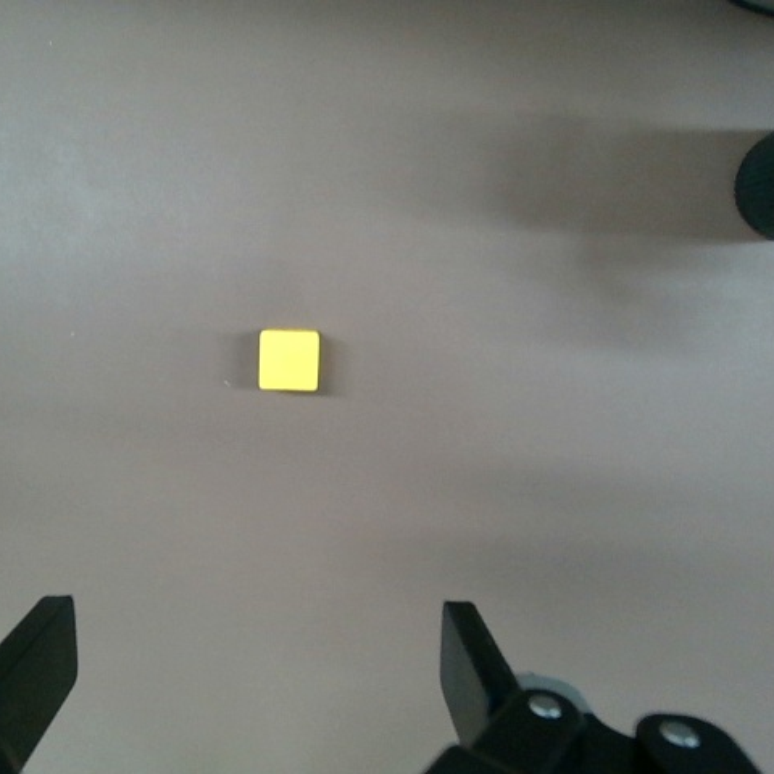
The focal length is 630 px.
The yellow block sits 37.2 centimetres from the gripper's fingertips.
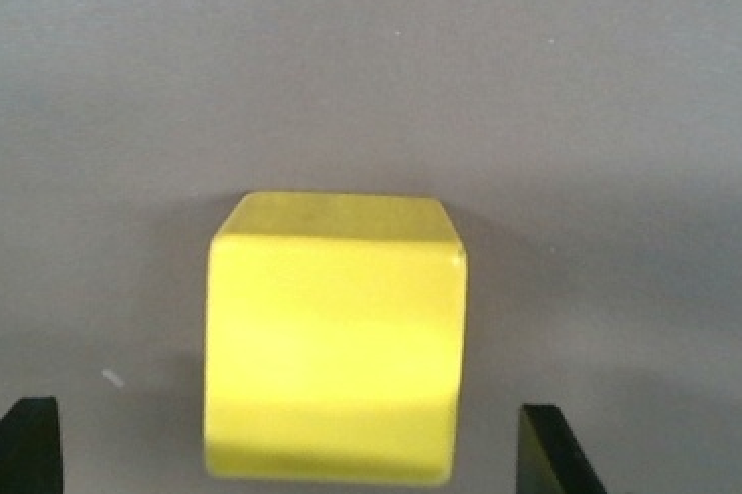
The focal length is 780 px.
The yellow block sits 3.7 centimetres from the gripper's fingertips.
